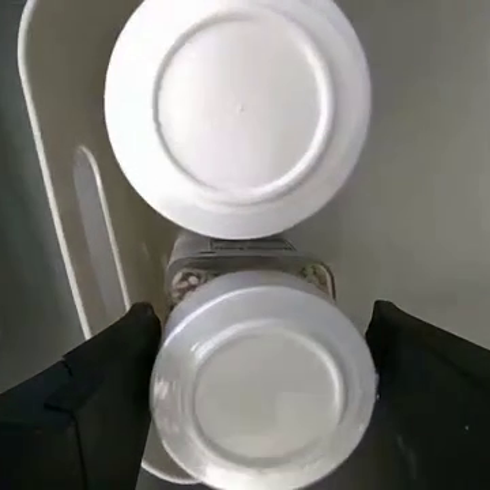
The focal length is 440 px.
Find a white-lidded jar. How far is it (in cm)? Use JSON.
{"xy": [237, 76], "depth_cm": 6.9}
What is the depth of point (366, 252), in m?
0.186
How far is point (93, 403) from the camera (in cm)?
6.4
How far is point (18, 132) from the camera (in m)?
0.178
